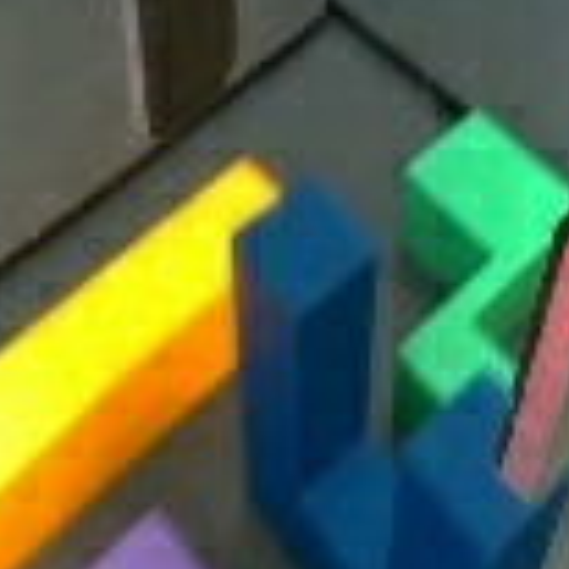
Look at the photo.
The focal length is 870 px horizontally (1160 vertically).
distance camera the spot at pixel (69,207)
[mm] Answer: 387mm
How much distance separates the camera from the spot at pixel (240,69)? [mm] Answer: 434mm
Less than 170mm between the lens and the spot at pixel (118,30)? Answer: no
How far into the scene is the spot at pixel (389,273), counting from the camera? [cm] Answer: 38cm
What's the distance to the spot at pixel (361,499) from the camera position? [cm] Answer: 27cm
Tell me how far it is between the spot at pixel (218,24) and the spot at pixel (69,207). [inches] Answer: 10in
